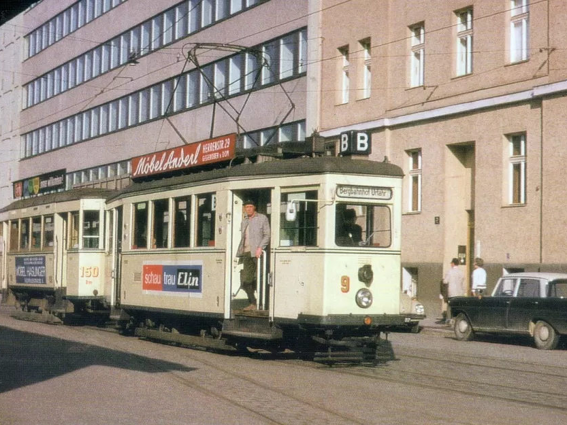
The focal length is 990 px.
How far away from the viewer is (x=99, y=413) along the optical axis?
889 centimetres

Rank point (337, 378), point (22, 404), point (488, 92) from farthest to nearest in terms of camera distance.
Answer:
point (488, 92), point (337, 378), point (22, 404)

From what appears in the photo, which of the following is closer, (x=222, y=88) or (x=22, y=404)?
(x=22, y=404)

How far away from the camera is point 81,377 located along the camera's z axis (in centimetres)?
1169

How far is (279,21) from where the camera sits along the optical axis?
33437mm

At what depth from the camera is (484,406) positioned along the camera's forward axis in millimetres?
9632

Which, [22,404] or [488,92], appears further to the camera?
[488,92]

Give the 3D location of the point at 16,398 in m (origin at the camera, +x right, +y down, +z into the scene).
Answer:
(-2.65, 1.85, 9.86)

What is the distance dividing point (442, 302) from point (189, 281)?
39.8 ft

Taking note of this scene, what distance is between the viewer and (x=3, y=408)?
363 inches

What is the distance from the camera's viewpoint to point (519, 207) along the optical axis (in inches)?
938

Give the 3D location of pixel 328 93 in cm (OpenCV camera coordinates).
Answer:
(140, -372, 3099)

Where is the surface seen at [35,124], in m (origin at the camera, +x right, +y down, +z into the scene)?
(-14.25, -5.04, 56.88)

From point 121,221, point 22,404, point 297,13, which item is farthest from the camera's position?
point 297,13

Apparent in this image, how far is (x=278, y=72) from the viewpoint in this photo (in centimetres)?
3359

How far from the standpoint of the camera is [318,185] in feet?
43.8

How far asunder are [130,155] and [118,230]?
24787mm

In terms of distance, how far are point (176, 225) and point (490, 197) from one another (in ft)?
36.4

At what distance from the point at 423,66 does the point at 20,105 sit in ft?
123

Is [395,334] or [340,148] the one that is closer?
[340,148]

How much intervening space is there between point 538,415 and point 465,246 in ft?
58.3

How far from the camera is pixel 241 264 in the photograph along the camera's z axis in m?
14.5

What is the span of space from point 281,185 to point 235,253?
134 centimetres
